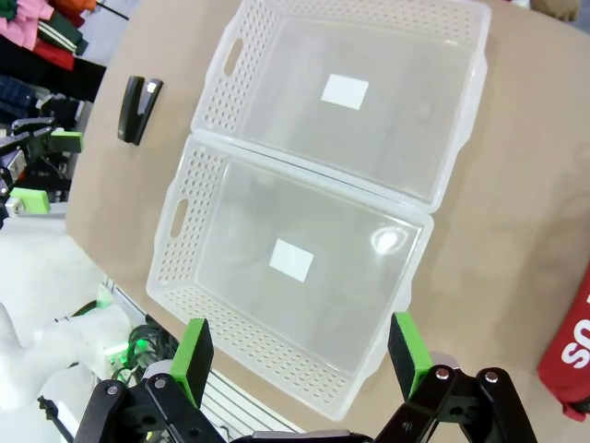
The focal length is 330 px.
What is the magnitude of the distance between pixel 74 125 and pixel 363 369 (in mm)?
2831

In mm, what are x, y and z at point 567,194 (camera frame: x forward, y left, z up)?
(259, -270, 34)

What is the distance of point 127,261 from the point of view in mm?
519

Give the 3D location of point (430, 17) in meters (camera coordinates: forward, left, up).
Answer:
(0.284, -0.138, 0.220)

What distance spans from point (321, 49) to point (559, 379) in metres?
0.455

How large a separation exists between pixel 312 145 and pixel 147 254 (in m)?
0.313

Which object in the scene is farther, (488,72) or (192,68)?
(192,68)

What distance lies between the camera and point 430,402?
81 mm

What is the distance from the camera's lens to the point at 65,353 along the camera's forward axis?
544 mm

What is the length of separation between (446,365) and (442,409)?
15mm

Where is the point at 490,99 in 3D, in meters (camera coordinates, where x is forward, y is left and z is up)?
(0.294, -0.202, 0.135)

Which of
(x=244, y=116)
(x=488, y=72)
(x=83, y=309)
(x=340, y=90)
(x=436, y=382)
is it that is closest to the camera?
(x=436, y=382)

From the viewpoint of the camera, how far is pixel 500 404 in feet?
0.248

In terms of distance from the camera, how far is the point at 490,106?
29.5cm

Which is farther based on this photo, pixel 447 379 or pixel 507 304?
pixel 507 304

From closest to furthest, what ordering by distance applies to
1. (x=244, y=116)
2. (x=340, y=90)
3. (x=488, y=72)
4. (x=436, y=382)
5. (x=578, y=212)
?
(x=436, y=382), (x=578, y=212), (x=488, y=72), (x=340, y=90), (x=244, y=116)

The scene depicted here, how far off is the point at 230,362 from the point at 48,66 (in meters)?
1.519

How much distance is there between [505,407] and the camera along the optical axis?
7.4cm

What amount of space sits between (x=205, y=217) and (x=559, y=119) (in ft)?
1.432

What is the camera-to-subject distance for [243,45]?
1.212 ft

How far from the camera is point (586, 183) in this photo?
0.248m

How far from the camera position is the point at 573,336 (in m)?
0.230

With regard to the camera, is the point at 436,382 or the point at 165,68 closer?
the point at 436,382
